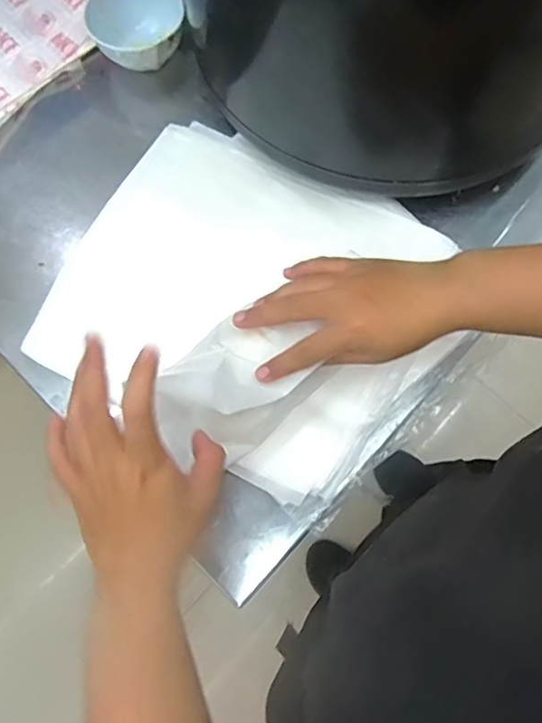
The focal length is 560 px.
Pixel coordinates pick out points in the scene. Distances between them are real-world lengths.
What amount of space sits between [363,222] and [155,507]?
1.016 ft

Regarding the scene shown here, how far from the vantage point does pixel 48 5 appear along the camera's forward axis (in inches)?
22.96

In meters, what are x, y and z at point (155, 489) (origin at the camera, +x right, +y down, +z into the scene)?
(-0.067, 0.075, 0.334)

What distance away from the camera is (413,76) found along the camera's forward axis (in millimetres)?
480

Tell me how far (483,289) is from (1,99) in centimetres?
49.5

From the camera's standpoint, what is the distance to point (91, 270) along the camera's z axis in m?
0.503

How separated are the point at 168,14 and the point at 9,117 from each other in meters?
0.187

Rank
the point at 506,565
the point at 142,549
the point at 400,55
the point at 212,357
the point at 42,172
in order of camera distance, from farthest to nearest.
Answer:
the point at 42,172, the point at 400,55, the point at 212,357, the point at 142,549, the point at 506,565

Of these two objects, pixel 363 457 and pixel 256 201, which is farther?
pixel 256 201

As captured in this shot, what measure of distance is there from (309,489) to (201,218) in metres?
0.270

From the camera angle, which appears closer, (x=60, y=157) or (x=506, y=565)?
(x=506, y=565)

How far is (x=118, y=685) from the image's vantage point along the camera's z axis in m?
0.312

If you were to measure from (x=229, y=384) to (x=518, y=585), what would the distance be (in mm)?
235

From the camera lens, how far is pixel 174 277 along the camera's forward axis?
52.2cm

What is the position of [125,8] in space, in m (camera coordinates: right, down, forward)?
(-0.143, -0.347, 0.542)

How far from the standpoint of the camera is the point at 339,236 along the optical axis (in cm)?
51.1

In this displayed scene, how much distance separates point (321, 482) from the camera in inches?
16.74

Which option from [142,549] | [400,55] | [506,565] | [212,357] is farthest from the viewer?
[400,55]

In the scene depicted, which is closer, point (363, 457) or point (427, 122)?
point (363, 457)

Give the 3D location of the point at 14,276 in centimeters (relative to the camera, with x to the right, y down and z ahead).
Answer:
(-22.7, -7.6, 50.2)

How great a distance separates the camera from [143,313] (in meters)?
0.511

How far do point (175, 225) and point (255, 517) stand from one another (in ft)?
0.898

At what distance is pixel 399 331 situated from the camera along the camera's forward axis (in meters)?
0.372
